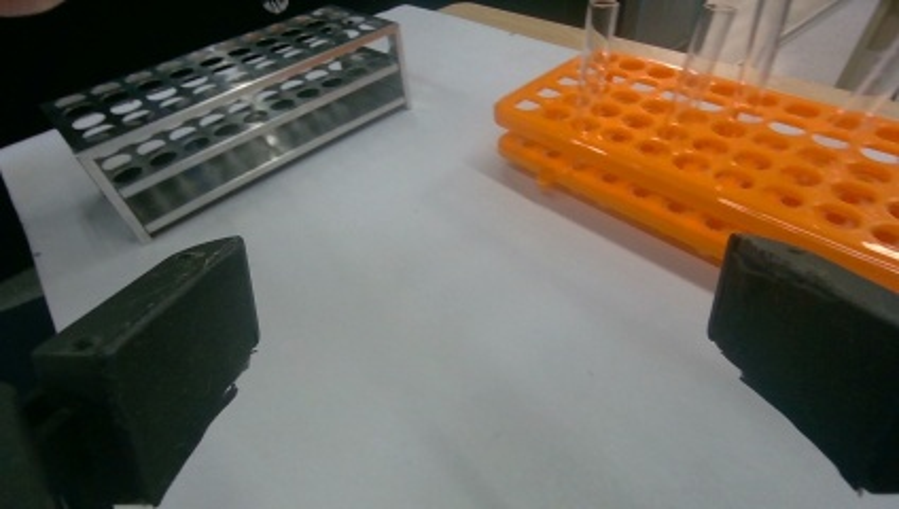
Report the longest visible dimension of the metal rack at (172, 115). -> 9.4 in
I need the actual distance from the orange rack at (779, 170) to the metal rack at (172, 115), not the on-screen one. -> 13.8 in
